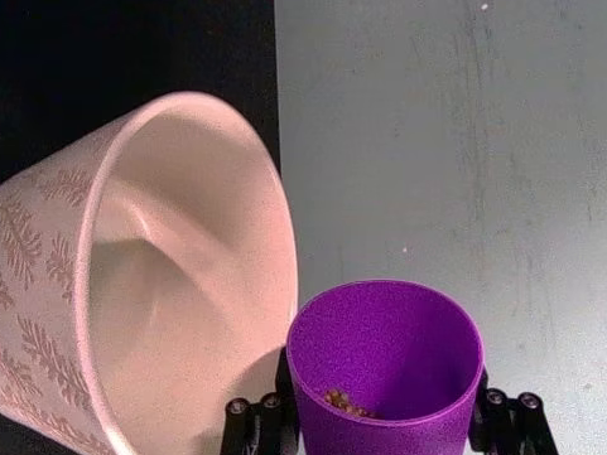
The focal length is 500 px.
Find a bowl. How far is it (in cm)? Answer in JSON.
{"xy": [29, 256], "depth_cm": 13.2}
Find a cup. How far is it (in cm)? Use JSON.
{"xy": [384, 369], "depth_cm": 15.9}
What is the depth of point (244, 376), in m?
0.213
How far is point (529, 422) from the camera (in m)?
0.128
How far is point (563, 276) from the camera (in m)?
0.616
